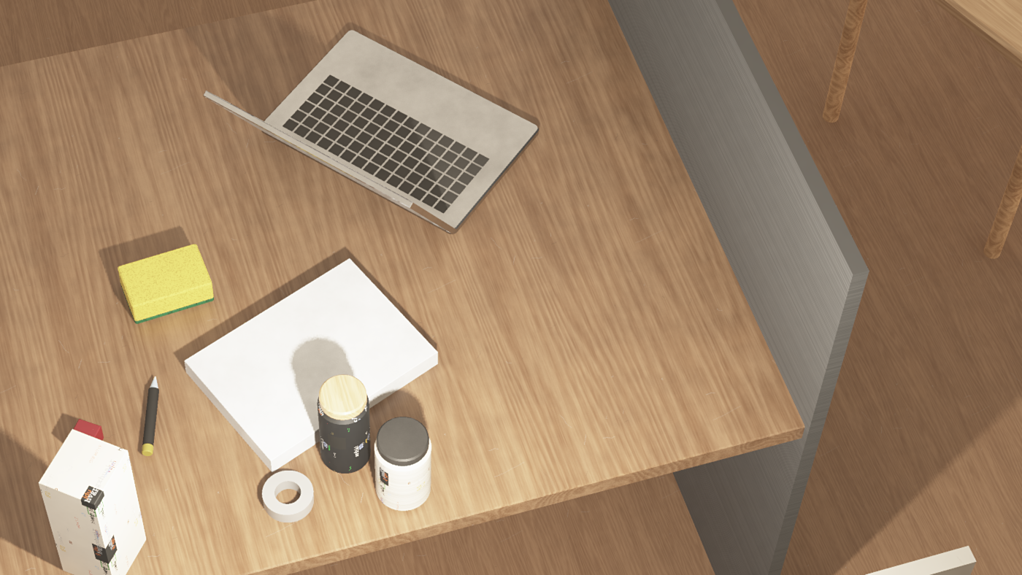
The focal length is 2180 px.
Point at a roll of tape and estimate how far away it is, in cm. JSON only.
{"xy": [294, 508], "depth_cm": 261.0}
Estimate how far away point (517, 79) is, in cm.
303.5
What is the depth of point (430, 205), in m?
2.89
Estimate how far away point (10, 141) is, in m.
2.94
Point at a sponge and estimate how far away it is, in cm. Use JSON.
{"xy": [166, 283], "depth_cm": 276.6}
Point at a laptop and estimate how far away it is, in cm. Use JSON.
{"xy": [398, 130], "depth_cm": 295.7}
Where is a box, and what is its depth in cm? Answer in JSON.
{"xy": [304, 353], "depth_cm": 272.6}
